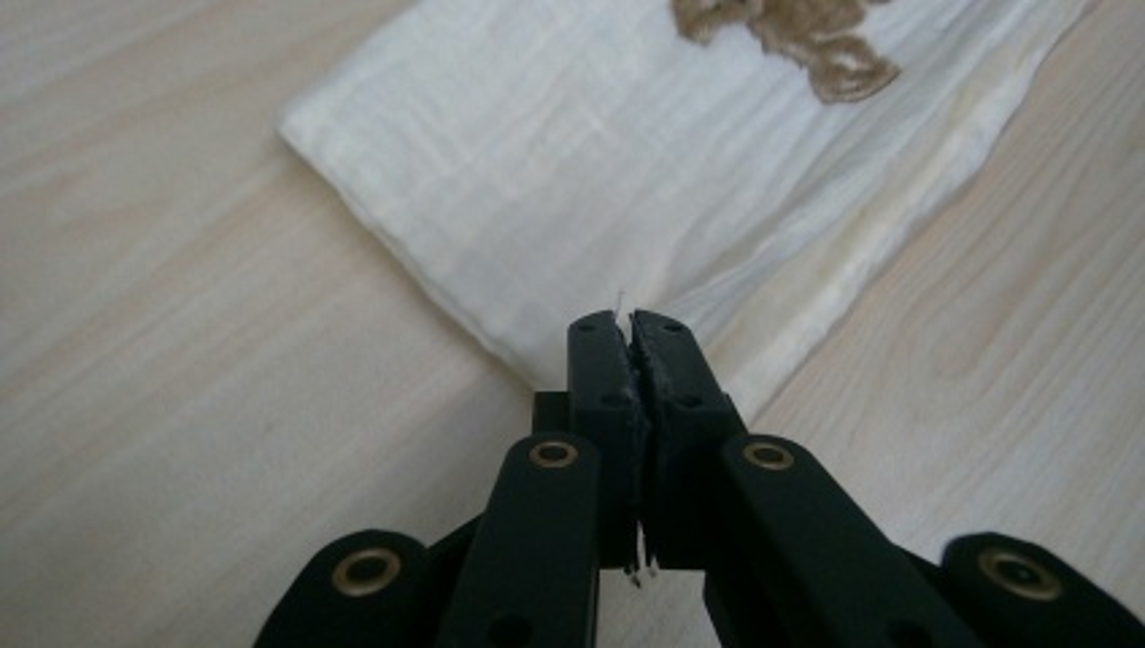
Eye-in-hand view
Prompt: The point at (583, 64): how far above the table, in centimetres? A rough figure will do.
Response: 0

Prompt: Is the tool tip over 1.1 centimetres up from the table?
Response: Yes.

